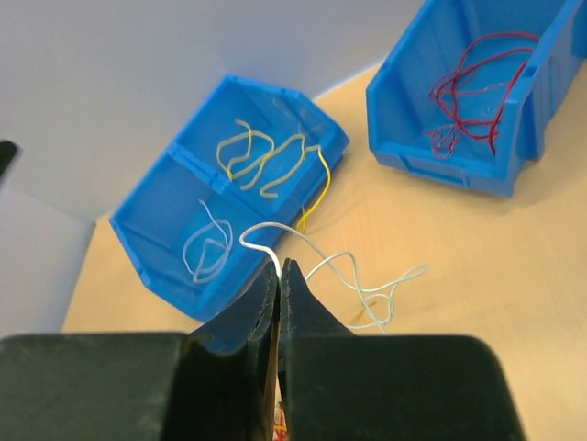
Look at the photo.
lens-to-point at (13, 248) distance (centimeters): 74
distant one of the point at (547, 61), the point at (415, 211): point at (415, 211)
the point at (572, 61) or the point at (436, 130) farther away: point at (436, 130)
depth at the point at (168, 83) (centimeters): 59
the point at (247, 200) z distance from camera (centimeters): 44
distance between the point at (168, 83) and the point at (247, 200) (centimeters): 29
